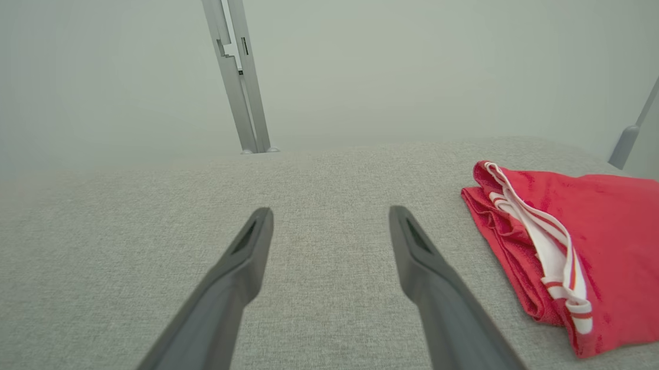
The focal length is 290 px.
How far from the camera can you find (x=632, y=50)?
65.0 cm

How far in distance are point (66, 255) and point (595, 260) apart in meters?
0.45

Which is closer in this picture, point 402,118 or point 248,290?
point 248,290

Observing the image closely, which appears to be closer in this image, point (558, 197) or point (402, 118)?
point (558, 197)

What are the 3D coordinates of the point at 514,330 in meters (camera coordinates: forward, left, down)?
(0.190, -0.121, 0.096)

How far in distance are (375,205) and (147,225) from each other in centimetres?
23.9

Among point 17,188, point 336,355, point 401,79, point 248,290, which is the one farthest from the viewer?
point 401,79

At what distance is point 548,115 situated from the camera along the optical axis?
0.73 meters

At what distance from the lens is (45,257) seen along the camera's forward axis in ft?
0.87

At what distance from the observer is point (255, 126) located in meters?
0.74

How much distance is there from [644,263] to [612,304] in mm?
58

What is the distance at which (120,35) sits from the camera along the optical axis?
0.62 m

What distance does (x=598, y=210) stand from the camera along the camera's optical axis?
244 millimetres

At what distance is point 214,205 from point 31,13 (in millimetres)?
716

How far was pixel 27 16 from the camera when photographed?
0.59 meters

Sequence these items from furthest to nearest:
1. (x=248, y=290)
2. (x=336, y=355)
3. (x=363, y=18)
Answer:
(x=363, y=18) > (x=336, y=355) > (x=248, y=290)

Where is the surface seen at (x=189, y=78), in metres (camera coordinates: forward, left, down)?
(0.672, 0.328, -0.249)

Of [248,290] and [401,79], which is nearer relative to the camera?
[248,290]

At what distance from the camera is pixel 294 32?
62.4 centimetres

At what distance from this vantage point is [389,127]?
74.1cm

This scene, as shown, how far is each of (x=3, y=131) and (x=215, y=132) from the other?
1.953ft

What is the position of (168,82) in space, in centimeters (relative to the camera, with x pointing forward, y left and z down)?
(67.4, 37.9, -24.2)

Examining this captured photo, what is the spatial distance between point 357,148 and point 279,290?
0.28 metres
